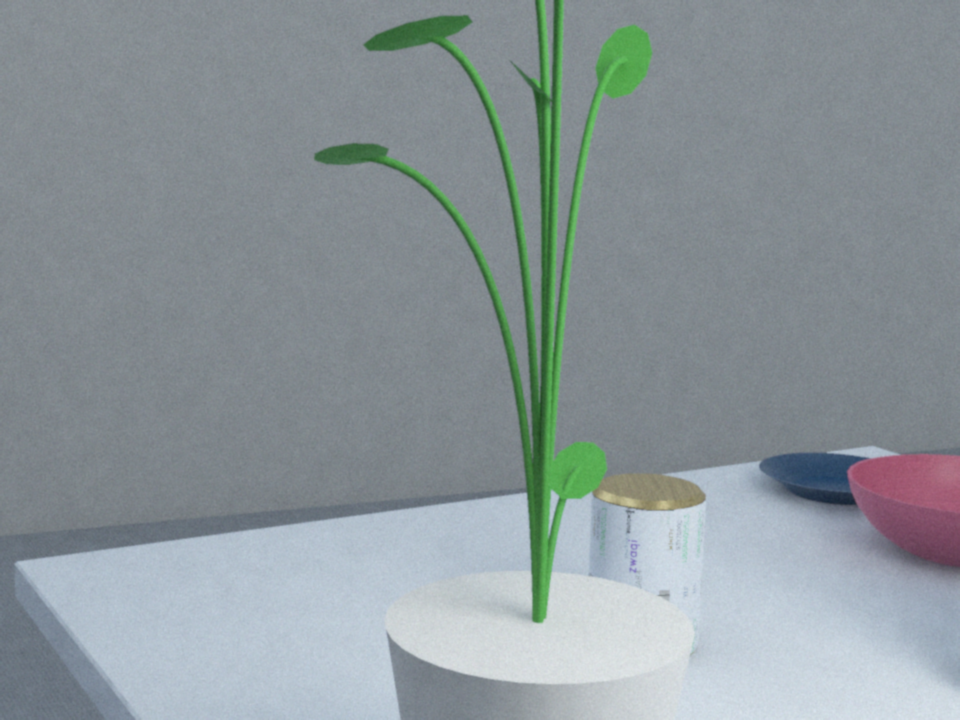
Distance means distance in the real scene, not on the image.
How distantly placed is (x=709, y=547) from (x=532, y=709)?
60.9cm

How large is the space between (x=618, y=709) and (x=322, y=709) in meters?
0.301

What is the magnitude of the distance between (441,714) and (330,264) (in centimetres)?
340.1

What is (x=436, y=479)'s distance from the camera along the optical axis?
4212 millimetres

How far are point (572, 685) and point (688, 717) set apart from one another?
292 mm

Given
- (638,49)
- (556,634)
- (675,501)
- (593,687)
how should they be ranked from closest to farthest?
(593,687) → (556,634) → (638,49) → (675,501)

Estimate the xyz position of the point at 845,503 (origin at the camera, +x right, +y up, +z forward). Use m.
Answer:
(0.329, -0.129, 1.312)

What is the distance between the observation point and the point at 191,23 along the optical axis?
12.150 ft

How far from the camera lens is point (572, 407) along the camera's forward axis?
14.264 feet

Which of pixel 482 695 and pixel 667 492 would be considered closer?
pixel 482 695

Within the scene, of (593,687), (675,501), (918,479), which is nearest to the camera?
(593,687)

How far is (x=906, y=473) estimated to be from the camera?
1260mm

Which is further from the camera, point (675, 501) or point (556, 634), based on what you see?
point (675, 501)

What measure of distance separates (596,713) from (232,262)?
335.8 cm

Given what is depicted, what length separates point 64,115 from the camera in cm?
362.1

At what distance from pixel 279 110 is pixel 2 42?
708 millimetres

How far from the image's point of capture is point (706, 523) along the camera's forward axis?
1.247 meters

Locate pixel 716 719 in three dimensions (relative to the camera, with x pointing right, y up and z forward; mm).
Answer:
(139, -212, 858)

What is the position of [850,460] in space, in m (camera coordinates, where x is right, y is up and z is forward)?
(0.358, -0.097, 1.408)

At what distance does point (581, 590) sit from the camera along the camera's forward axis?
0.701 m

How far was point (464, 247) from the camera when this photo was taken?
4.115m

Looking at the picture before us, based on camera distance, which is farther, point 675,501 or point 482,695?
point 675,501

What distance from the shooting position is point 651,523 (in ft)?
2.993
